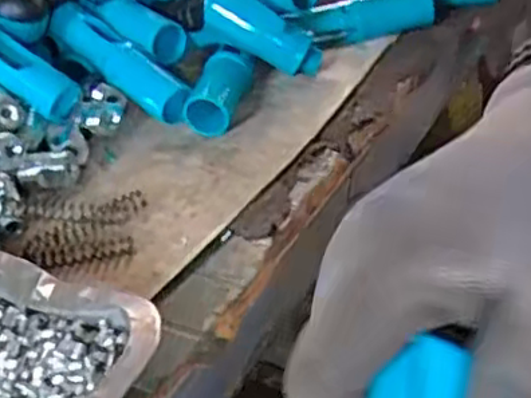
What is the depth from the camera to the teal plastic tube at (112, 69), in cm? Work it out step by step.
Edges: (52, 15), (184, 111)
Real size across the line of sight ≈ 11.1 cm
Apparent size = sqrt((184 - 52)^2 + (111 - 15)^2) = 163 px
Focal length ≈ 780 px
Depth = focal length * real size / apparent size = 780 * 11.1 / 163 = 53.1 cm
